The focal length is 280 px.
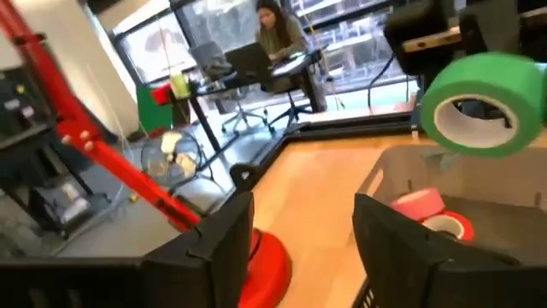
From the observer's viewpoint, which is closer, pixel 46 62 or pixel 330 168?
pixel 46 62

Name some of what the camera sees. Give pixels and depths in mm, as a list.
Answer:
- orange-red roll (466, 226): 312 mm

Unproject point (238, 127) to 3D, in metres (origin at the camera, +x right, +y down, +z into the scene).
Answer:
(-0.504, -0.381, 3.688)

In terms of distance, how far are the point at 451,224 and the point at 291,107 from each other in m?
2.869

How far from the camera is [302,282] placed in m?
0.359

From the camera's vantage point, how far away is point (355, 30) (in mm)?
3071

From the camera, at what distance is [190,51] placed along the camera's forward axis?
2.973m

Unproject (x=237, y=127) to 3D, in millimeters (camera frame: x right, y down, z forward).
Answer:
(-515, -392, 3685)

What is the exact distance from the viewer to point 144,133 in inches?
187.64

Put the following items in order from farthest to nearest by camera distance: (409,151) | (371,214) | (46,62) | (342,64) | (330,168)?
(342,64) → (330,168) → (409,151) → (46,62) → (371,214)

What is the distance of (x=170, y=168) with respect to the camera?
2.806 metres

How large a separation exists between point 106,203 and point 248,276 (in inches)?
134.49

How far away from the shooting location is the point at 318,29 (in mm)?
3219

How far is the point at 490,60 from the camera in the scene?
16.0cm

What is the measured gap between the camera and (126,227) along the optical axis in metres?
2.524

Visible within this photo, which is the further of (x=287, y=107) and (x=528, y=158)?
(x=287, y=107)

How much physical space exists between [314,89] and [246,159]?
102.5cm

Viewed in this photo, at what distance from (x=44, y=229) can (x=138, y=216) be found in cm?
118.2
